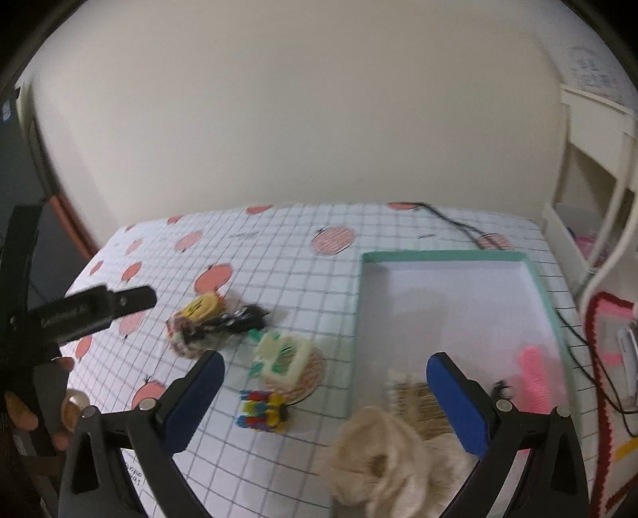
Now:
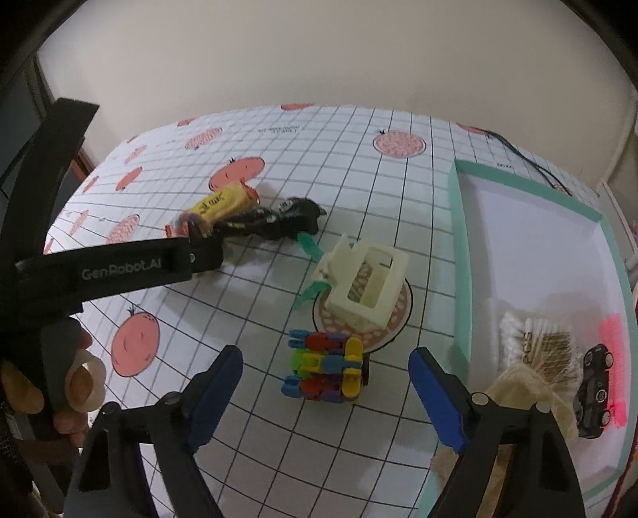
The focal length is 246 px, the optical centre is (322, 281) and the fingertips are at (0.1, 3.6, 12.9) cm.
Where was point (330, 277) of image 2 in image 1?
[262, 359]
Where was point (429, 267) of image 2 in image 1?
[337, 343]
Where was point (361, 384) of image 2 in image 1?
[280, 420]
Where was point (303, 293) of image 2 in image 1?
[252, 368]
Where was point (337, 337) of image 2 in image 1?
[264, 393]
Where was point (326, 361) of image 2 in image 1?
[257, 406]
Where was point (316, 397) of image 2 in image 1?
[254, 427]
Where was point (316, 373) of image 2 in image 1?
[252, 413]
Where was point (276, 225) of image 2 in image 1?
[235, 325]
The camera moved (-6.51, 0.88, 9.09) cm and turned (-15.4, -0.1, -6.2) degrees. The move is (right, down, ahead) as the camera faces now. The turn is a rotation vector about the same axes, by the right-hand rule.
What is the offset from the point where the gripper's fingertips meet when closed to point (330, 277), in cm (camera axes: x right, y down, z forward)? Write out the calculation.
Match in image 1: (262, 359)
Lens distortion: too large to triangulate
Depth by eye ≈ 13.6 cm
Right of the camera = (x − centre x) × depth / focal length = (330 − 322) × 13.6 / 246 = 0.4 cm
Down from the camera = (y − centre y) × depth / focal length = (277 − 281) × 13.6 / 246 = -0.2 cm
From the fingertips = (right, down, depth) − fingertips = (0.4, -0.2, 13.6) − (0.1, 3.6, 12.9) = (0.3, -3.8, 0.7) cm
Between the fingers? no
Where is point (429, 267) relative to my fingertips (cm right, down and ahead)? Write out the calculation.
Match in image 1: (337, 343)
Lens distortion: too large to triangulate
Depth by eye ≈ 16.9 cm
Right of the camera ≈ 7.9 cm
Down from the camera ≈ -1.0 cm
From the fingertips = (right, down, depth) − fingertips = (7.9, -1.0, 16.9) − (0.1, 3.6, 12.9) = (7.8, -4.6, 4.0) cm
Between the fingers? no
